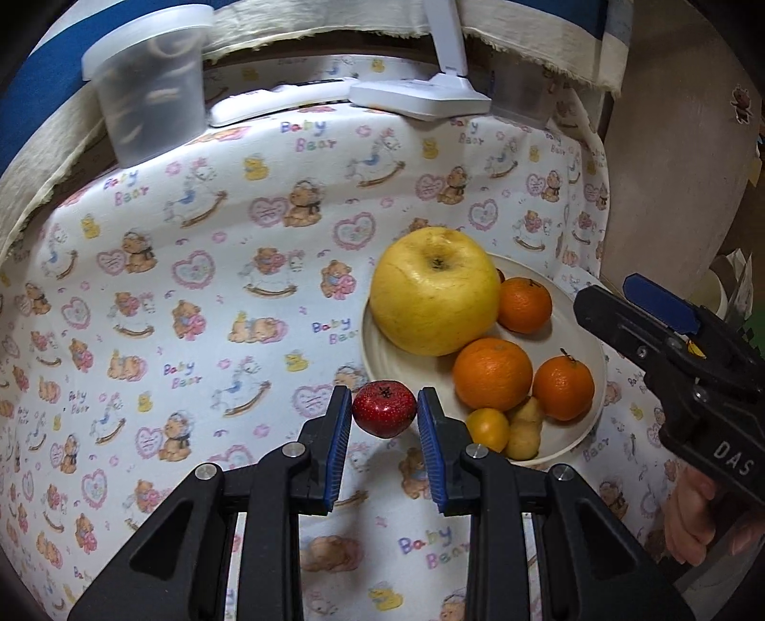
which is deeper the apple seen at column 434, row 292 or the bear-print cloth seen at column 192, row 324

the bear-print cloth

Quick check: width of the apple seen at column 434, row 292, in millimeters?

84 millimeters

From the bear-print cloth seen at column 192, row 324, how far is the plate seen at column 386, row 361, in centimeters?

16.0 centimeters

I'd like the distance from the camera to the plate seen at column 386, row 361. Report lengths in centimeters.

19.3 centimeters

